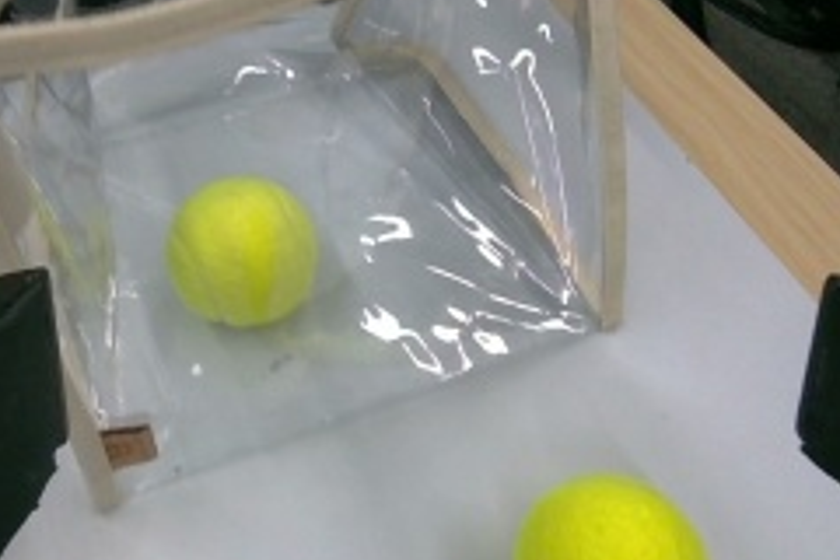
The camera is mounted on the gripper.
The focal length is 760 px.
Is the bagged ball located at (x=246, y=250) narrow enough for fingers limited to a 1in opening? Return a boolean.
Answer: false
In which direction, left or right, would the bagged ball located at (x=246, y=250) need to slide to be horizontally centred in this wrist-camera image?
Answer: right
